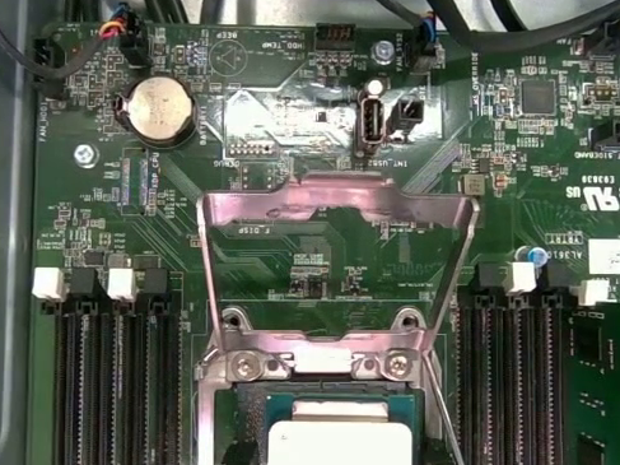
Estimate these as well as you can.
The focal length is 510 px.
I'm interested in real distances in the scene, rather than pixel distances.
The point at (590, 83) and the point at (523, 280) sit about 3.0 inches from each other.
A straight line from the point at (178, 310) to the point at (148, 33) would be 3.5 inches long.
The camera is separated from the point at (61, 347) by 5.9 inches.
Along the camera's viewing axis, the point at (178, 310) is 6.1 inches out.
The point at (590, 83) sits deeper in the scene than the point at (523, 280), by 1.0 inches.
The z-distance from the camera to the point at (318, 256) is 6.3 inches.
Along the camera's viewing axis, the point at (148, 33) is 6.5 inches out.
The point at (200, 399) and the point at (61, 347) are 1.8 inches apart.
